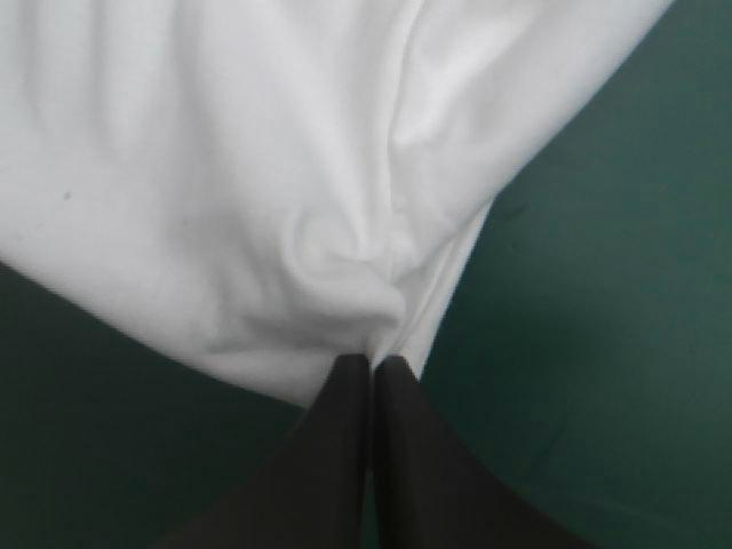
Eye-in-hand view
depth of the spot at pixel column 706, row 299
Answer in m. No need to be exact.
0.16 metres

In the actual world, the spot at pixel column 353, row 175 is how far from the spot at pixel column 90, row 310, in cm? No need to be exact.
9 centimetres

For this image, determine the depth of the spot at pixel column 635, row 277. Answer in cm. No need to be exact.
16 centimetres

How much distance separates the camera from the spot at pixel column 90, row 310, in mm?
171 millimetres

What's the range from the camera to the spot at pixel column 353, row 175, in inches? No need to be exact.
6 inches

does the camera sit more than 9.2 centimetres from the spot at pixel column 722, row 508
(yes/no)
Yes

